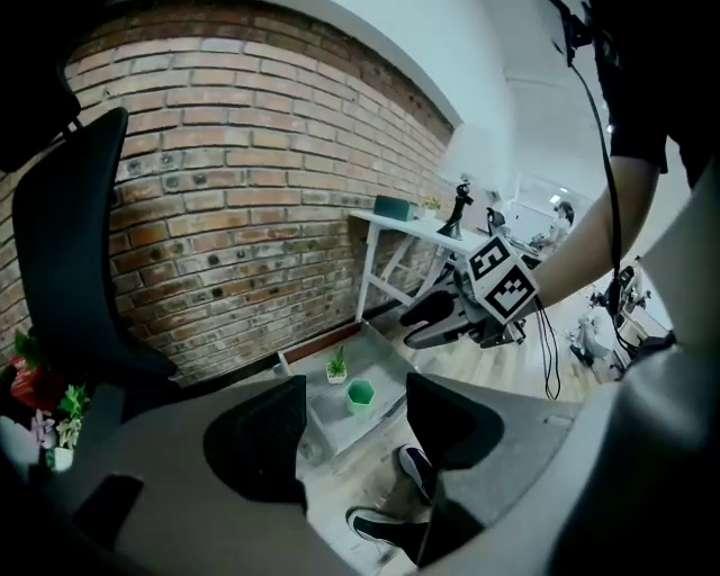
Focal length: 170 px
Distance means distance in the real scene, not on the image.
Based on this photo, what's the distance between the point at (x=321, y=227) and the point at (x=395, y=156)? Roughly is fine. 53 cm
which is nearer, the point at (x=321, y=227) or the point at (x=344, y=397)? the point at (x=344, y=397)
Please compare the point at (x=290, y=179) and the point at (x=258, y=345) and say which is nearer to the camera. the point at (x=290, y=179)
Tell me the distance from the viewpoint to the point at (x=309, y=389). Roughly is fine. 44 cm
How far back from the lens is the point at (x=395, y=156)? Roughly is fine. 70 cm
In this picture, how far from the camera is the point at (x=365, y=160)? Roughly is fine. 61 cm
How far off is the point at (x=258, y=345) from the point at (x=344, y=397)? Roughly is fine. 51 cm
